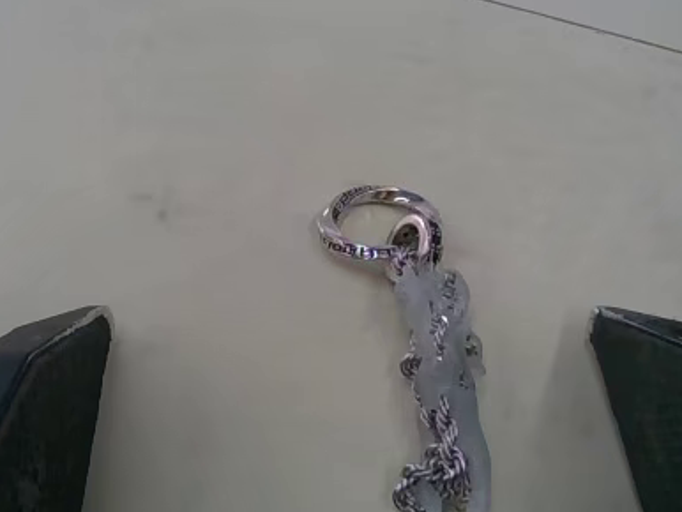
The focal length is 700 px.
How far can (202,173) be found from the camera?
0.130 m

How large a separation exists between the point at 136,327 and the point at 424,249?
0.047 meters

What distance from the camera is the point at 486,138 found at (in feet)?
0.465

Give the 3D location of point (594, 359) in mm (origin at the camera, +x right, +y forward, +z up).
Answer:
(38, 109, -16)

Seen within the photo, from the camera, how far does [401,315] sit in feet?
0.366

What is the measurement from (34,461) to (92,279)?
0.048m

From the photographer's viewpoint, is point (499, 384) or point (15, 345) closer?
point (15, 345)

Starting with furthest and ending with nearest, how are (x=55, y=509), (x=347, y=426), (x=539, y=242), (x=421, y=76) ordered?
(x=421, y=76) → (x=539, y=242) → (x=347, y=426) → (x=55, y=509)

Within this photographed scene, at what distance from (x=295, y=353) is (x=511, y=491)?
3.6cm

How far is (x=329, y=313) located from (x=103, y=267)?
0.126 feet

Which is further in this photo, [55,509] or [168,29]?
[168,29]

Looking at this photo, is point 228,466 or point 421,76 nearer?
point 228,466

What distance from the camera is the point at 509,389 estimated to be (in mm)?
104

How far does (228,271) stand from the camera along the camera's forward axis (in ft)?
0.379

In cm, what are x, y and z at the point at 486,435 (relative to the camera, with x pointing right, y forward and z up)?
(2.0, 10.0, -2.5)

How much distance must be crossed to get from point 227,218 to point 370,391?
0.042 meters

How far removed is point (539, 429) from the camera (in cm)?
10.1

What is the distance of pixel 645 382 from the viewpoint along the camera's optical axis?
8.7cm

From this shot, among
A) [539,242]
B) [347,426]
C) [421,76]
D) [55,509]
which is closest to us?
[55,509]

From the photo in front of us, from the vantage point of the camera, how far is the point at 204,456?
9.4 cm

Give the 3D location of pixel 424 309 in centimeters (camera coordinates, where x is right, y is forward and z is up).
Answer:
(1.3, 10.7, -0.8)

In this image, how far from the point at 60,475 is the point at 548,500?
6.2 cm

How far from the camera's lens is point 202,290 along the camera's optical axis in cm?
11.2
